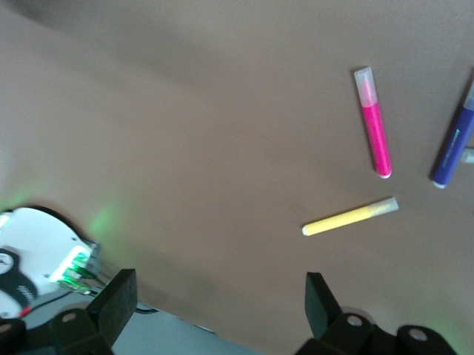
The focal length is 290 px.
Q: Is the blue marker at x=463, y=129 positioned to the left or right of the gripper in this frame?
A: Right, I think.
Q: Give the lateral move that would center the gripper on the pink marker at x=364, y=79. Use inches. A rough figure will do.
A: Roughly 5 inches right for the pink marker at x=364, y=79.
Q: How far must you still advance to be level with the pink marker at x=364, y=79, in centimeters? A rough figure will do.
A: Approximately 12 centimeters.
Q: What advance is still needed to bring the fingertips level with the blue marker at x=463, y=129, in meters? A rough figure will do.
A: Roughly 0.13 meters.
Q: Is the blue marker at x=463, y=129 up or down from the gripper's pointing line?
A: In the gripper's own frame, the vertical direction toward the blue marker at x=463, y=129 is up.
